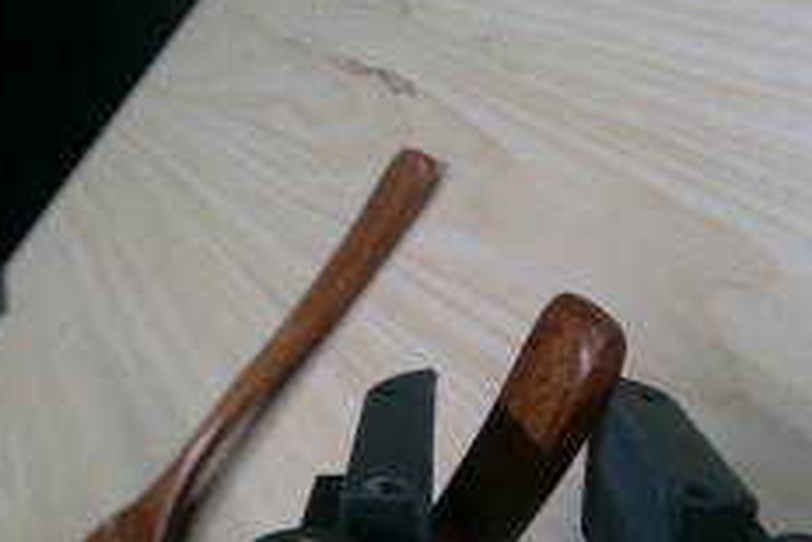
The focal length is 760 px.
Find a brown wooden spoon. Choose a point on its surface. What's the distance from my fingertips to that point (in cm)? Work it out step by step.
Where the fingertips would meet: at (496, 421), depth ~ 11.2 cm
Brown wooden spoon: at (537, 428), depth ~ 8.9 cm
Ahead = object depth - fingertip depth = 8.9 - 11.2 = -2.3 cm
Right of the fingertips ~ 0.3 cm
Down from the fingertips ~ -0.1 cm
Total distance = sqrt(ahead**2 + right**2 + down**2) = sqrt((-2.3)**2 + 0.3**2 + (-0.1)**2) = 2.3 cm
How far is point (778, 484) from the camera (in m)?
0.118
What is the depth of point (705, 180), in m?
0.150
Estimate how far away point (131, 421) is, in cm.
24.3
